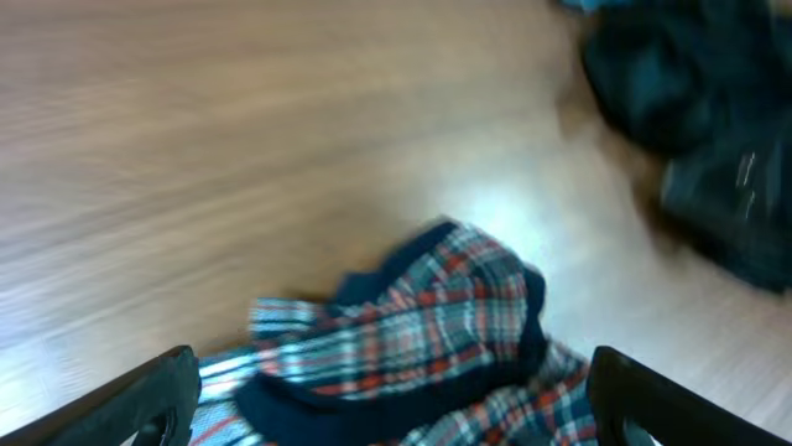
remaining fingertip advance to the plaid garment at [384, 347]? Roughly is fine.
103mm
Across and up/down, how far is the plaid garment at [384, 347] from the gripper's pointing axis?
6mm to the left and 91mm down
